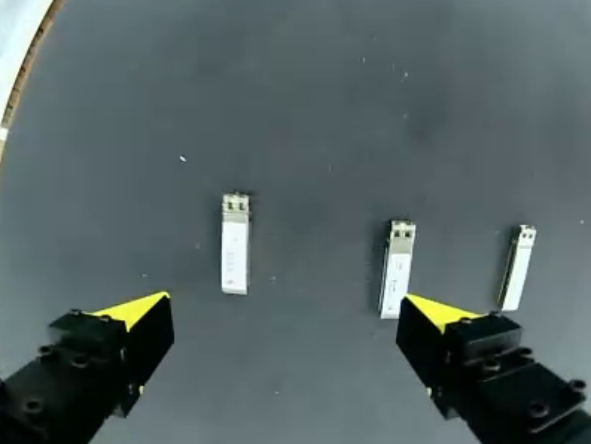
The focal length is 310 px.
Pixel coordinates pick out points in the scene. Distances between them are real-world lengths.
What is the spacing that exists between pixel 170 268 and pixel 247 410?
0.363ft

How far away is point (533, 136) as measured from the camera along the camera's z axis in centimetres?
16.7

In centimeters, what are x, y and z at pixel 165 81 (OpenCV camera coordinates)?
(-8.5, -9.0, 17.7)

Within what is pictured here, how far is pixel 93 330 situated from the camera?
67mm

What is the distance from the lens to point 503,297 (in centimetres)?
17.0

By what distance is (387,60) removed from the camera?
0.556 feet

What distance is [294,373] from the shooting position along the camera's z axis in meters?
0.18

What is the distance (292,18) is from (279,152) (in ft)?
0.30

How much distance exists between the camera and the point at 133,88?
179 millimetres

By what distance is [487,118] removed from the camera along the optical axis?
168 mm

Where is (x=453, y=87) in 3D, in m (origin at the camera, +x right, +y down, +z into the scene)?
(0.102, -0.083, 0.168)

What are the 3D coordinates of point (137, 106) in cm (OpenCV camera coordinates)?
(-10.5, -7.5, 17.9)

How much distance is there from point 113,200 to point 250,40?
13.8cm

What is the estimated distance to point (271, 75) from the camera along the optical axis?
17.4cm

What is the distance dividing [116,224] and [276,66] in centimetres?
14.6

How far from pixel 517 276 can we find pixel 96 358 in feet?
0.72

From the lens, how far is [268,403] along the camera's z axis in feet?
0.61

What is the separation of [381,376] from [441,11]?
0.25 meters
